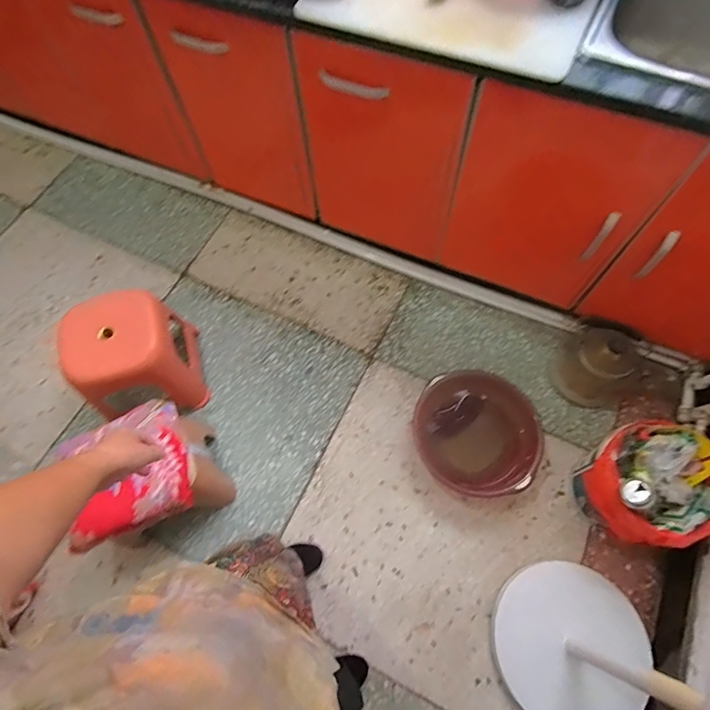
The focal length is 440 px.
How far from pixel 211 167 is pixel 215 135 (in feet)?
0.489

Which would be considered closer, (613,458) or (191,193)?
(613,458)

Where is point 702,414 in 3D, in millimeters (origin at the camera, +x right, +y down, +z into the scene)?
(964, 164, 1209)

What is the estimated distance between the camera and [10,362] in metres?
1.434

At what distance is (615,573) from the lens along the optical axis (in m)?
1.152

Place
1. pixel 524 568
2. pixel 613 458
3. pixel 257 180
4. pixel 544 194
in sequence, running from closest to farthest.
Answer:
pixel 613 458 → pixel 524 568 → pixel 544 194 → pixel 257 180

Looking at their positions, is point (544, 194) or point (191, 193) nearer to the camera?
point (544, 194)

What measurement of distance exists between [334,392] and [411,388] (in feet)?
0.801

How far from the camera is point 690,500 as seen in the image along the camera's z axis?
98.1cm

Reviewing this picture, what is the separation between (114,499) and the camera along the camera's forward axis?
3.292 ft

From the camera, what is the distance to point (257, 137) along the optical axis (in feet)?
4.795

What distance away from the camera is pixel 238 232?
5.437 ft

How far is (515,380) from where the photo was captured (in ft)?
4.543

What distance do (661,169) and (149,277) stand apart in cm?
163.2

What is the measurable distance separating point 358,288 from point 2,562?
4.314 feet

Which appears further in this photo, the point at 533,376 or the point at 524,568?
the point at 533,376

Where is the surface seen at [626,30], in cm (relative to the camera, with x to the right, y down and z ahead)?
(60.4, -72.1, 96.7)

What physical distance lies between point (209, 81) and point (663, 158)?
4.163ft

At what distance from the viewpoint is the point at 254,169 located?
5.189ft

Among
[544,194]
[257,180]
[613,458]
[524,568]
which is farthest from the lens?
[257,180]

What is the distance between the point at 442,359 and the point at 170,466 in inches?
33.69

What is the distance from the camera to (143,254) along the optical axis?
1.639m

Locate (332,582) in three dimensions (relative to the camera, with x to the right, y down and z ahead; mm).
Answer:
(-59, 605, 1161)
